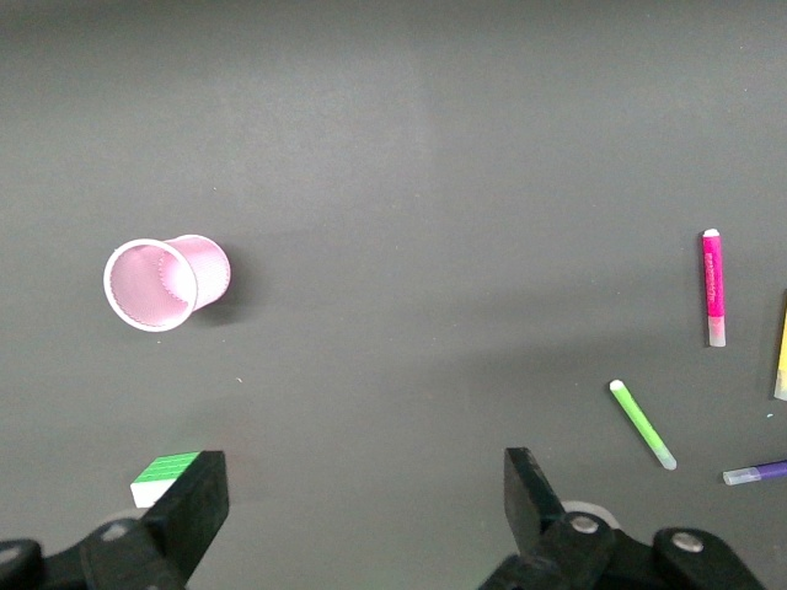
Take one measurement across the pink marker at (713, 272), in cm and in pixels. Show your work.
True size ~ 13.2 cm
Edges: (711, 229), (718, 345)
Size in the image = sqrt((718 - 711)**2 + (345 - 229)**2) = 116 px
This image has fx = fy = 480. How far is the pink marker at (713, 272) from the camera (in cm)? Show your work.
Distance from the camera = focal length * true size / size in the image = 480 * 13.2 / 116 = 54.6 cm
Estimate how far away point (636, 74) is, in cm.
48.1
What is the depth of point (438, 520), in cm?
59.5
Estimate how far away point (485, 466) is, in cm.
57.7
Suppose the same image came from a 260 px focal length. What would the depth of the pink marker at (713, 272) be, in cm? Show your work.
Distance from the camera = focal length * true size / size in the image = 260 * 13.2 / 116 = 29.6 cm
